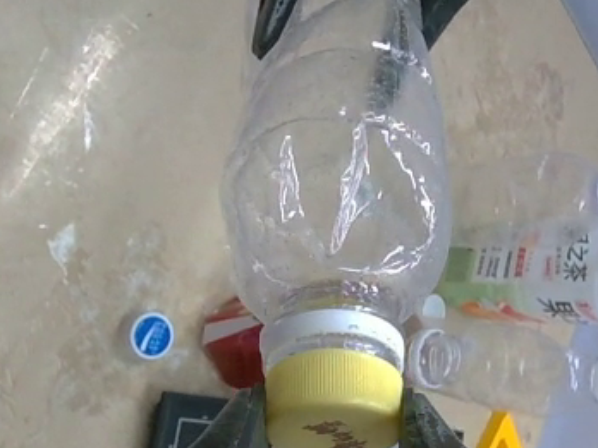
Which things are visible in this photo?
The photo shows clear plastic bottles, one of which has a yellow cap, a small blue cap, a red object, a dark object and part of a yellow object on a worn beige surface.
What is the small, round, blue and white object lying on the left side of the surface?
It appears to be a bottle cap.
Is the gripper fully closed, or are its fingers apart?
Its fingers are apart.
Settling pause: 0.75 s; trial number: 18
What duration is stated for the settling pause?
0.75 s
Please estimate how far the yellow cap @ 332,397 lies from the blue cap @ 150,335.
30.4 cm
